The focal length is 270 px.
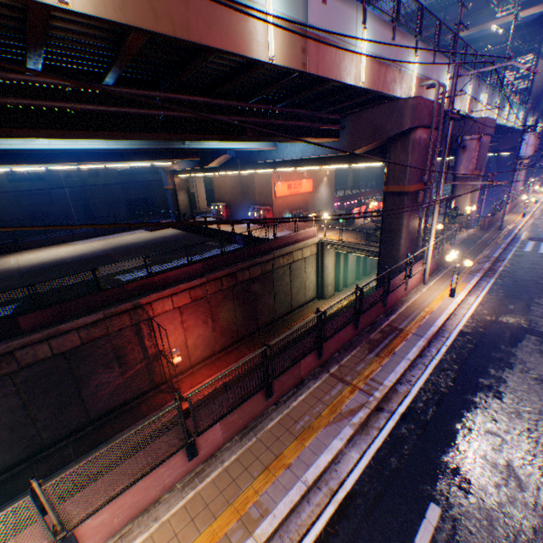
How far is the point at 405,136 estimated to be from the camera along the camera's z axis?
46.8 feet

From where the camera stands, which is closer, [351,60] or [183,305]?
[351,60]

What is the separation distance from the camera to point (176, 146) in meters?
15.2

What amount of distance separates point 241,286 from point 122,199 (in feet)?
109

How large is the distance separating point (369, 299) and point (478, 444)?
5756mm

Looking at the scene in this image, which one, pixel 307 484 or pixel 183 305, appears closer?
pixel 307 484

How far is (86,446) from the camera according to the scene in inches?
541

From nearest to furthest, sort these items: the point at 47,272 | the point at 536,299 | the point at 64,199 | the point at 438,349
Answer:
the point at 438,349, the point at 536,299, the point at 47,272, the point at 64,199

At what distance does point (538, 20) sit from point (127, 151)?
198 feet

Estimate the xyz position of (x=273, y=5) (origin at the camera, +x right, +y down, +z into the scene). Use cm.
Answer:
(6, -740, 755)

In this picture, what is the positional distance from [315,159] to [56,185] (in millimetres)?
36650

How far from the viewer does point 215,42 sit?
6711 millimetres

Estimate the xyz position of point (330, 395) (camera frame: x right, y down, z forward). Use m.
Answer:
(1.76, 3.72, 8.12)

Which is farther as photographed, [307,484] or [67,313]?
[67,313]

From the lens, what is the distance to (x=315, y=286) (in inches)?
1048

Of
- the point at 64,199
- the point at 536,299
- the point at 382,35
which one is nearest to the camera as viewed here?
the point at 382,35

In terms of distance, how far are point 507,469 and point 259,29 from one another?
1254cm

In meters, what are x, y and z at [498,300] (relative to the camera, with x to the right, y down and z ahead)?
(11.00, 1.42, 13.16)

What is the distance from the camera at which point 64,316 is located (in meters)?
13.0

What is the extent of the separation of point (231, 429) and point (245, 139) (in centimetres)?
1201

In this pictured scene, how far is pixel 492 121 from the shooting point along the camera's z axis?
23.5 meters

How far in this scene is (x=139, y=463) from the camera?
18.1ft

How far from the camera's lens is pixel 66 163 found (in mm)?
20906
